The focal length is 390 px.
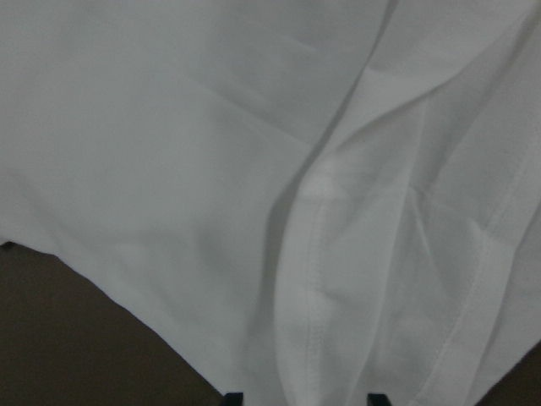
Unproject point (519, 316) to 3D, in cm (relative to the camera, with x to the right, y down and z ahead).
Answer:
(11.0, 5.1, 17.3)

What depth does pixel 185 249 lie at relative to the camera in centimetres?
19.9

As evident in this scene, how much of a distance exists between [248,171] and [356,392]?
0.116 m

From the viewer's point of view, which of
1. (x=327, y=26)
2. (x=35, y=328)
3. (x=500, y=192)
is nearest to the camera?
(x=500, y=192)

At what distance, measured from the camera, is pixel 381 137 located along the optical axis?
0.610 feet

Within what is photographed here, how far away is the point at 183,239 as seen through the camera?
0.200 meters

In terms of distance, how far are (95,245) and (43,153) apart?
0.061 metres

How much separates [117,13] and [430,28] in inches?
6.45

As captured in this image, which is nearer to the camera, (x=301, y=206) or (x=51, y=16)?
(x=301, y=206)

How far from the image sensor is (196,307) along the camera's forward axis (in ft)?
0.647

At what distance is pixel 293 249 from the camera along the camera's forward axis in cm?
18.7

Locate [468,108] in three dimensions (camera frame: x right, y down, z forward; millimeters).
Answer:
(91, -43, 180)

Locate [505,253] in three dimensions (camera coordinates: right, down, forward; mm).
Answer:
(104, 23, 172)

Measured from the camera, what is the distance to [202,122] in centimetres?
20.2

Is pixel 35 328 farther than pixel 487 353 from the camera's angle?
Yes

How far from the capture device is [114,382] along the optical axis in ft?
0.673

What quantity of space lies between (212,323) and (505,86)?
17.7 cm

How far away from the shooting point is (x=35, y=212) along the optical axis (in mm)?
217

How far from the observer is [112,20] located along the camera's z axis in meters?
0.215

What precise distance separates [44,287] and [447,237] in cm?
21.1

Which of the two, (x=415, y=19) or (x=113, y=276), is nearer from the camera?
(x=415, y=19)

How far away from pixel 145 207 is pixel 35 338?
97 millimetres

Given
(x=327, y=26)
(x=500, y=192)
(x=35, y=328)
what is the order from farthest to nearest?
(x=35, y=328) > (x=327, y=26) > (x=500, y=192)
